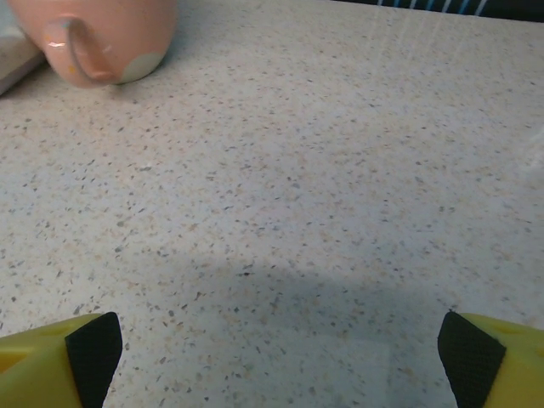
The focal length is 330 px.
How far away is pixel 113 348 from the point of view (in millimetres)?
92

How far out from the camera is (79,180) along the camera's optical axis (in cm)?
21.6

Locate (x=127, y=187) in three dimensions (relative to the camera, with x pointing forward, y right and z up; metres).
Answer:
(0.214, -0.094, 0.013)

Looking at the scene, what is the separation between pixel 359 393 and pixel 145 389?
0.316 ft

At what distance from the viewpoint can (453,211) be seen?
0.211 metres

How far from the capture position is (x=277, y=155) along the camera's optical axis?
234 mm

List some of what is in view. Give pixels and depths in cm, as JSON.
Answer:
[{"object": "salmon cup", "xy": [111, 30], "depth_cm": 22.0}]

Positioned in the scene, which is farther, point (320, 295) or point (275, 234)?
point (275, 234)

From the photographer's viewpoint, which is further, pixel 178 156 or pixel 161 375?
pixel 178 156

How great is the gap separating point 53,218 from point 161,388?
4.82 inches

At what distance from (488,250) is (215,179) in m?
0.173

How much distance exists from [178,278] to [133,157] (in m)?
0.099

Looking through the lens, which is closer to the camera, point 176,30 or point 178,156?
point 178,156

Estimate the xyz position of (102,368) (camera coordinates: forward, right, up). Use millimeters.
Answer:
(86, -45, -42)

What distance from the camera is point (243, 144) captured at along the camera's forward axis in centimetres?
24.0

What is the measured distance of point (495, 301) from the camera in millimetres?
177

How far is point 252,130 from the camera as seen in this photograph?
24.8cm

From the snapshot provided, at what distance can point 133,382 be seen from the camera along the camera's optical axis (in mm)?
150
